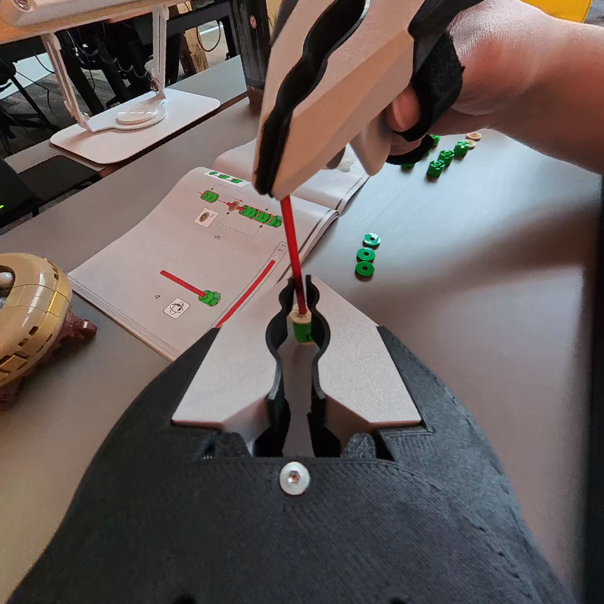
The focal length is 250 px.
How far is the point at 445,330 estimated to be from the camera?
182 mm

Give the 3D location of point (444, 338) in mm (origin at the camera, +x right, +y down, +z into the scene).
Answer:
(101, 26, 179)

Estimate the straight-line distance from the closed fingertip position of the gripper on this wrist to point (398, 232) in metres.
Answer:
0.136

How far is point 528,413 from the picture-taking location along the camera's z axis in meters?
0.150

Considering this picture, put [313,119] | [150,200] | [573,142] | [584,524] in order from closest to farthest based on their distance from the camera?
[313,119] → [584,524] → [573,142] → [150,200]

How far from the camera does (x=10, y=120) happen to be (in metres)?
1.786

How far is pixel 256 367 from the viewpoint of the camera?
79 millimetres

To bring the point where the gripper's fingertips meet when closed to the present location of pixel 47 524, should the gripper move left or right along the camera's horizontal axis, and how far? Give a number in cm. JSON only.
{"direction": "left", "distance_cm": 13.3}

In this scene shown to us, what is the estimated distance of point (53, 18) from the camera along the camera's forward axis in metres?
0.236

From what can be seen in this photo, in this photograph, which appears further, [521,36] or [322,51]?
[521,36]

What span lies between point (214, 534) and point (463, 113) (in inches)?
9.00

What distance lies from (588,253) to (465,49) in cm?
20.8

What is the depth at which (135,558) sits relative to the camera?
0.041m

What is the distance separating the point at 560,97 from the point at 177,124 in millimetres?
440

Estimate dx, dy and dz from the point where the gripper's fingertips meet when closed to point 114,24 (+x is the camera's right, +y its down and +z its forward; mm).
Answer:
(-898, -1314, 1059)

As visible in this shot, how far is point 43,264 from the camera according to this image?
6.65 inches

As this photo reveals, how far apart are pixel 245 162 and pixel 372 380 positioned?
31.7 cm

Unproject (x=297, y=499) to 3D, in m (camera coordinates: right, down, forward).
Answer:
(-0.001, 0.037, 0.047)

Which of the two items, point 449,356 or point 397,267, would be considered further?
point 397,267

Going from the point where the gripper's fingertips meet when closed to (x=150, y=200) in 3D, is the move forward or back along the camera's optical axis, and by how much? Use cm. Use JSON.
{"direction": "forward", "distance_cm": 13.3}

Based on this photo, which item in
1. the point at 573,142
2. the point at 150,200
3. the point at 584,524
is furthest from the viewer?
the point at 150,200

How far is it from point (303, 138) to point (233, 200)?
19.1cm

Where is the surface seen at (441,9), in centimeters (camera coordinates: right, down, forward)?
(4.3, -9.1, 7.8)

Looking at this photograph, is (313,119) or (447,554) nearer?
(447,554)

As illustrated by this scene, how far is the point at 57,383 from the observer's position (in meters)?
0.175

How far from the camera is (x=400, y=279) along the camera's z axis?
0.209m
